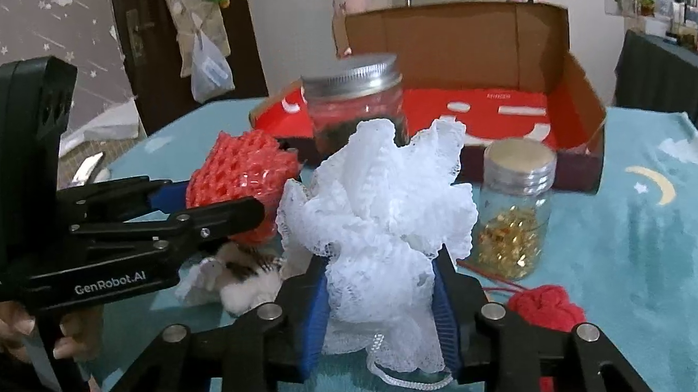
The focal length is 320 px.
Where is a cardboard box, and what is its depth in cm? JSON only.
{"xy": [472, 45], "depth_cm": 44.8}
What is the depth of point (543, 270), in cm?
18.0
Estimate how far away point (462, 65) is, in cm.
47.0
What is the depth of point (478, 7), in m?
0.414
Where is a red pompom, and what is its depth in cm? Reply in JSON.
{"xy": [547, 307], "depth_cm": 12.7}
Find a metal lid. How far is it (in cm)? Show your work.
Location: (356, 76)
Edges: (303, 89), (396, 66)
Size in pixels = √((396 − 303)² + (89 − 66)²) = 96 px
Physical size ≈ 5.1 cm
Distance from the camera = focal length × physical size ÷ size in pixels = 320 × 5.1 ÷ 96 = 17.0 cm
